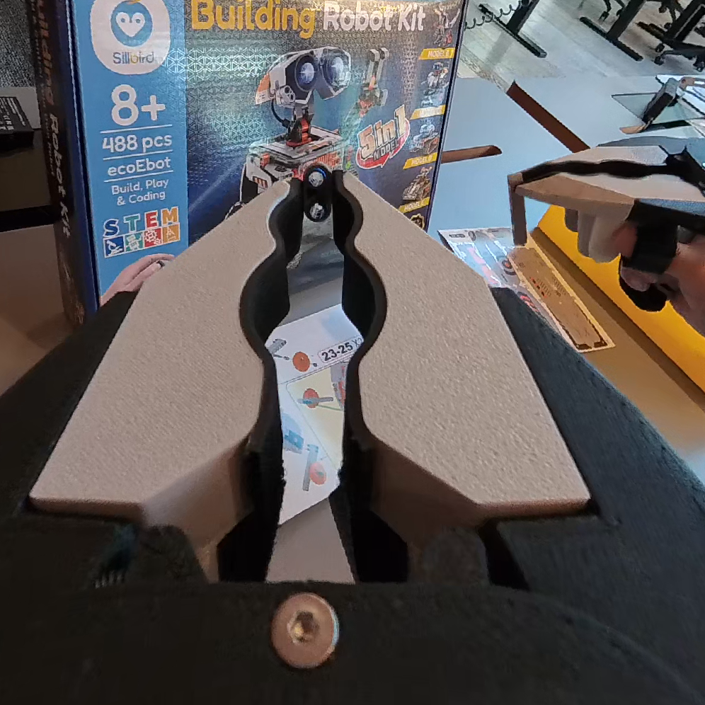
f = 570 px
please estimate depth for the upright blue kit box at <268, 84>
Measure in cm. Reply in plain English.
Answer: 32.9 centimeters, roughly.
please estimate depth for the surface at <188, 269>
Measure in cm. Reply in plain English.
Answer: 9.8 centimeters, roughly.
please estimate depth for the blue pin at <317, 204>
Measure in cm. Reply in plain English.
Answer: 14.1 centimeters, roughly.
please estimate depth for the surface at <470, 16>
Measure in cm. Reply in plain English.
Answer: 314.0 centimeters, roughly.
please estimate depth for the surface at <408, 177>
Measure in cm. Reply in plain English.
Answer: 47.2 centimeters, roughly.
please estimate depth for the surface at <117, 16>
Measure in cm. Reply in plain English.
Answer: 25.0 centimeters, roughly.
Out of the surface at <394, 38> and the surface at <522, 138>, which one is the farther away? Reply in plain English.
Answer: the surface at <522, 138>
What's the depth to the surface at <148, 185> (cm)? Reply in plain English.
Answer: 31.2 centimeters or so.
